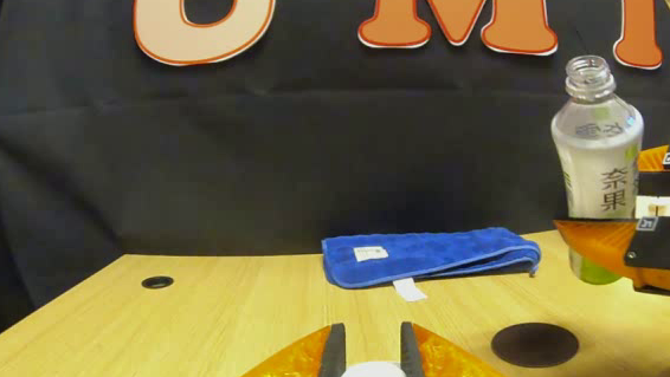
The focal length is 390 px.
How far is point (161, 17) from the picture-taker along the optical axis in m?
0.570

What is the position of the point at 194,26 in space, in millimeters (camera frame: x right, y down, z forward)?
(-255, -321, 584)

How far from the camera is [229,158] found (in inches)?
26.11

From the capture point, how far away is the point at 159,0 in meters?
0.558

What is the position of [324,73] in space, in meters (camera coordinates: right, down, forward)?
(-0.019, -0.219, 0.610)

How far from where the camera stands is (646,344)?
0.273 meters

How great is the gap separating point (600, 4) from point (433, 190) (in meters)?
0.552

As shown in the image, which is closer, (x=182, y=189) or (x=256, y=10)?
(x=256, y=10)

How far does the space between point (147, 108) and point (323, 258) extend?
0.447 meters

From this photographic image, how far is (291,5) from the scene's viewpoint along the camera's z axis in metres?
0.575

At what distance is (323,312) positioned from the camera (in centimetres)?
48.8

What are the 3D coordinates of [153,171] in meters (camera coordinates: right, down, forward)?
(-0.346, -0.032, 0.660)

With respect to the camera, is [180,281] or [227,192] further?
[227,192]

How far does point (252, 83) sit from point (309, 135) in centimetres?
14.4

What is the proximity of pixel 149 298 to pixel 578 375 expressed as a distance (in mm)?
573

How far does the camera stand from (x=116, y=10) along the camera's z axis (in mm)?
551

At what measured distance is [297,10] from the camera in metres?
0.577

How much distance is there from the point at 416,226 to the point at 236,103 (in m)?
0.415

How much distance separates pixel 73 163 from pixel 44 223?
0.542 ft

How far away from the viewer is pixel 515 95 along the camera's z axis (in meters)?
0.599

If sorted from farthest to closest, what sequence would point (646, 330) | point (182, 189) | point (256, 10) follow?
1. point (182, 189)
2. point (256, 10)
3. point (646, 330)

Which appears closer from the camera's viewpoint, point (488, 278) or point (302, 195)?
point (488, 278)

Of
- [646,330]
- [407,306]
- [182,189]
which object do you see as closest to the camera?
[646,330]
